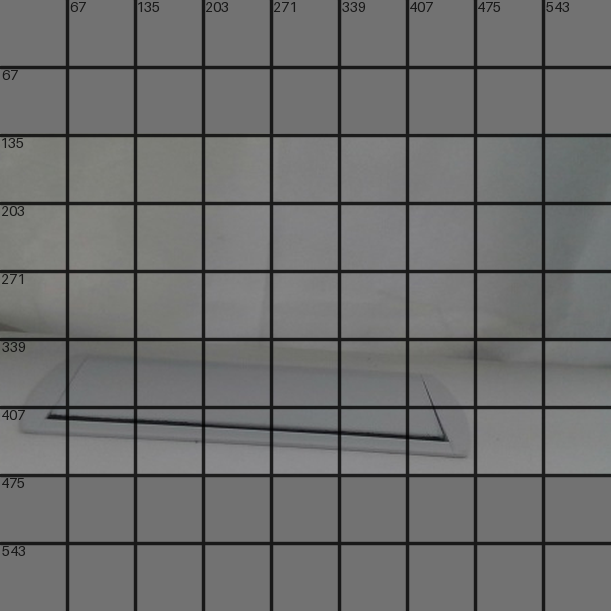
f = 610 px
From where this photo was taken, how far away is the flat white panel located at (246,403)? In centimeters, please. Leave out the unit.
47.8

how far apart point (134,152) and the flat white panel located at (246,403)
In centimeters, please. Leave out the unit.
22.6

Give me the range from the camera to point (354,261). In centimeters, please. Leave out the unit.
54.9

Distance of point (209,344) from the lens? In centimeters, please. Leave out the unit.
58.6

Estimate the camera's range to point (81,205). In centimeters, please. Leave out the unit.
52.5

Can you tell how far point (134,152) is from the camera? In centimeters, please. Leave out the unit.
50.3

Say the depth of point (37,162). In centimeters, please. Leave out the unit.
50.8

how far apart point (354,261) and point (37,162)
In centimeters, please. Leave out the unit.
28.3

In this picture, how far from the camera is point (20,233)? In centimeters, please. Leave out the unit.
53.8

